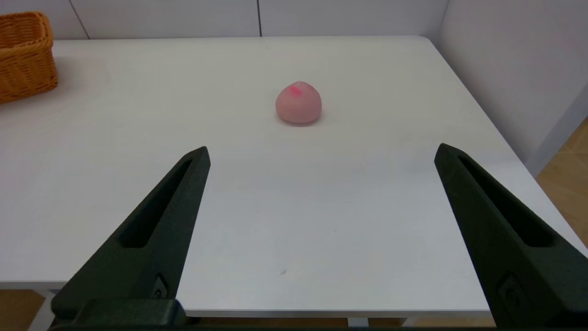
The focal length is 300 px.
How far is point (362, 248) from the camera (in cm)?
28.3
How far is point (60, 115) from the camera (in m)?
0.466
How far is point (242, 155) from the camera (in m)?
0.383
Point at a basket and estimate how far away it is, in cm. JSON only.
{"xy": [25, 55], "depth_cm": 46.3}
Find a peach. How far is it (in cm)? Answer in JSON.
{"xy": [298, 103], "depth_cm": 39.5}
